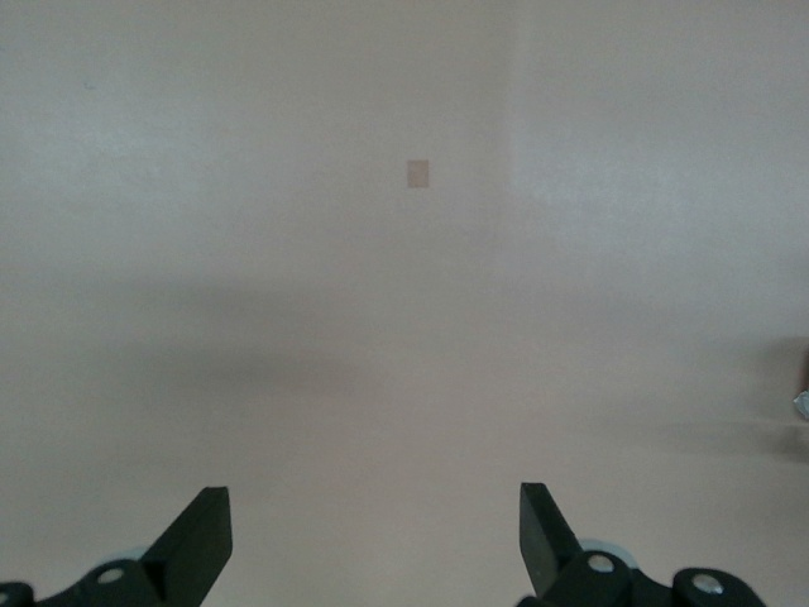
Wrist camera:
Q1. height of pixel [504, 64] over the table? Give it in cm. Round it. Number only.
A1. 0

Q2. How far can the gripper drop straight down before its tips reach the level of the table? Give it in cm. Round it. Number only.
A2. 40

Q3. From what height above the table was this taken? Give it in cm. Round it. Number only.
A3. 56

